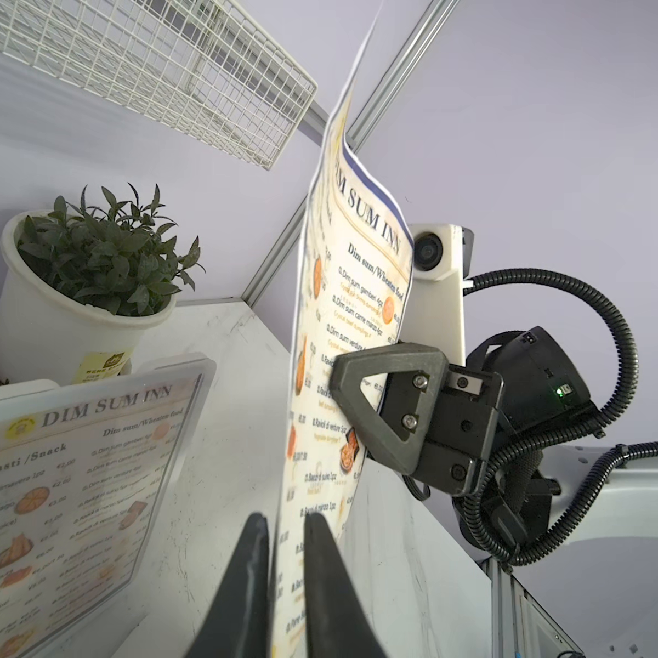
(1) How far am I from the white rack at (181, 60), measured at the fingertips (cm)?
Solution: 44.6
